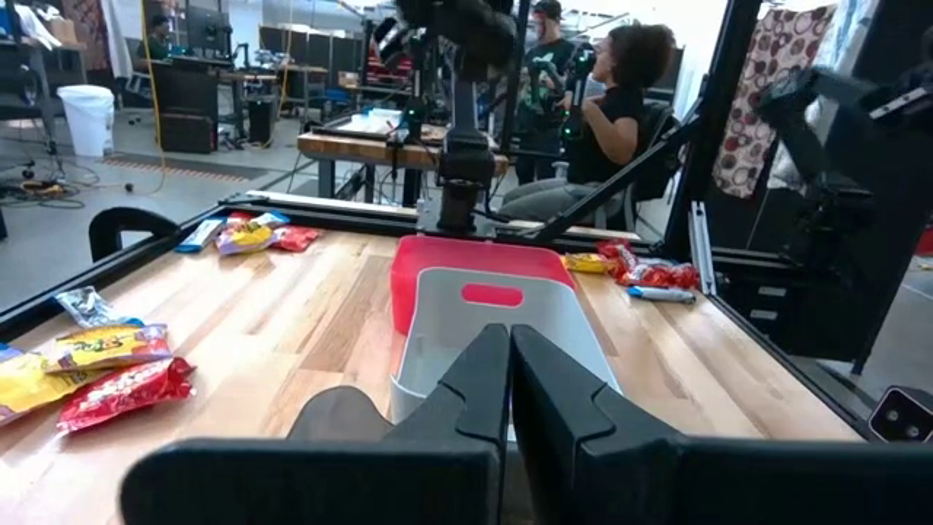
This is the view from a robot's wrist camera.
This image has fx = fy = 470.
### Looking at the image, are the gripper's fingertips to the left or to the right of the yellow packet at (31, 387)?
right

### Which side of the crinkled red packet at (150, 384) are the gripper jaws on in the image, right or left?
right

